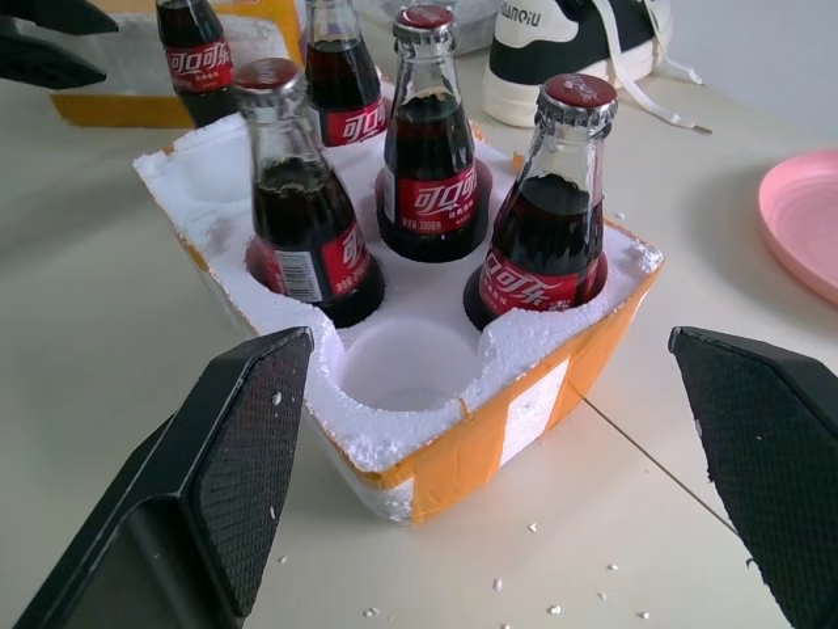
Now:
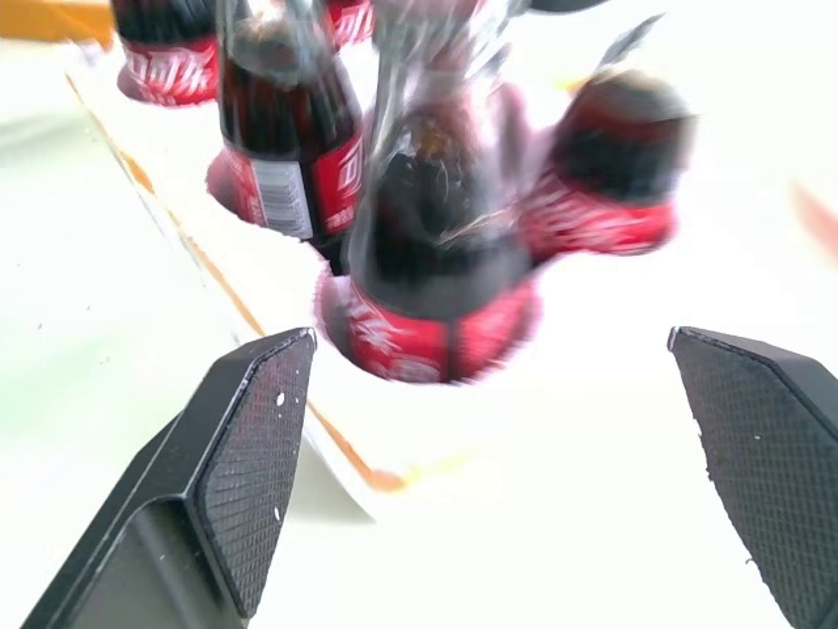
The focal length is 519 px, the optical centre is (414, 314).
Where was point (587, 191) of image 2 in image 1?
[518, 265]
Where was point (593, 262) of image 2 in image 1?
[525, 316]
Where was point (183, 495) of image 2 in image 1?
on the gripper
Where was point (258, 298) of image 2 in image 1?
hidden
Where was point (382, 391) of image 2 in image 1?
[364, 413]
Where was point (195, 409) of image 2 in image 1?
on the gripper
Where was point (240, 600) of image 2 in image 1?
on the gripper
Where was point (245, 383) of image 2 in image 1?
on the gripper
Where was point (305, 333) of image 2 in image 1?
on the gripper
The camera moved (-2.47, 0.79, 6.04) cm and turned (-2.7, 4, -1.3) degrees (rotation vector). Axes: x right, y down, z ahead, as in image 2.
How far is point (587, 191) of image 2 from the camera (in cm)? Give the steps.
Match in image 1: (518, 265)
Lens distortion: small
Without the rotation = (518, 265) rotated by (2.7, -4, 1.3) degrees = (483, 243)
Parallax in x = 483 − 587 = -104 px
Pixels from centre = 483 − 414 = 69 px
Depth = (focal length × move right − pixels from centre × move ahead) / parallax = (519 × (-2.47) − 69 × 6.04) / (-104) = (-1281.93 − 416.76) / (-104) = -1698.69 / (-104) = 16.3 cm
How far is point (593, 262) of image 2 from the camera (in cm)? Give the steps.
Match in image 1: (525, 316)
Lens distortion: small
Without the rotation = (525, 316) rotated by (2.7, -4, 1.3) degrees = (488, 294)
Parallax in x = 488 − 593 = -105 px
Pixels from centre = 488 − 414 = 74 px
Depth = (focal length × move right − pixels from centre × move ahead) / parallax = (519 × (-2.47) − 74 × 6.04) / (-105) = (-1281.93 − 446.96) / (-105) = -1728.89 / (-105) = 16.5 cm
